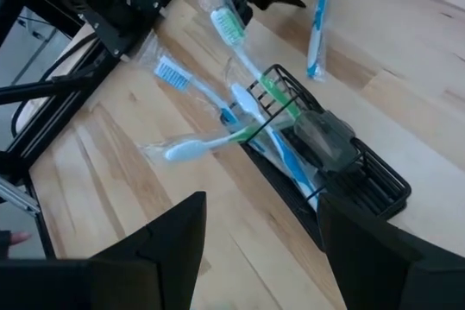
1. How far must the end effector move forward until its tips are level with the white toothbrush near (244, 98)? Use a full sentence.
Ignoring sideways offset, the white toothbrush near (244, 98) is ahead of the fingertips along the tool axis by 6.0 inches.
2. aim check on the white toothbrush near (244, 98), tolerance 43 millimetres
yes
